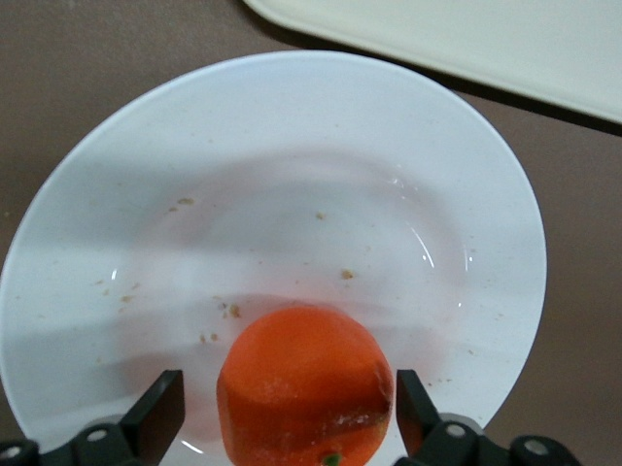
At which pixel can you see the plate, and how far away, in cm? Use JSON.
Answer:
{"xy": [293, 164], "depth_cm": 15.7}

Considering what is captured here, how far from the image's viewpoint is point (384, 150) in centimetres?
15.8

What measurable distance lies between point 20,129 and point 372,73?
0.425 ft

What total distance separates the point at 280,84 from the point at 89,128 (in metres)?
0.076

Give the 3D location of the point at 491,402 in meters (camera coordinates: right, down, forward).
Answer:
(0.095, 0.089, 0.201)

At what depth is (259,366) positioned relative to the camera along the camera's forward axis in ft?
0.454

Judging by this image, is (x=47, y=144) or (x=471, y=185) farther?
(x=471, y=185)

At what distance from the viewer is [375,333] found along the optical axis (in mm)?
200

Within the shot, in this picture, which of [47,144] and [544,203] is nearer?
[47,144]

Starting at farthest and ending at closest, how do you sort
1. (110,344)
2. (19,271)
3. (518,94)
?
(518,94) → (110,344) → (19,271)

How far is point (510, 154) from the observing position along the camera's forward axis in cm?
15.3

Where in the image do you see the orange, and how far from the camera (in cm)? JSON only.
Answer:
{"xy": [303, 383], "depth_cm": 13.3}

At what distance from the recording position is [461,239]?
7.06 inches

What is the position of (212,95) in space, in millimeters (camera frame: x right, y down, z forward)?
(-34, -47, 124)

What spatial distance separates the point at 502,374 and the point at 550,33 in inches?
6.62

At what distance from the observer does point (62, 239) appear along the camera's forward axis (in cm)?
12.9

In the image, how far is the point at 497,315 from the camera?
19.1 centimetres

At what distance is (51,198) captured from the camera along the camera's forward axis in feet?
0.389

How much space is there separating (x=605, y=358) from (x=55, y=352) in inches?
12.73
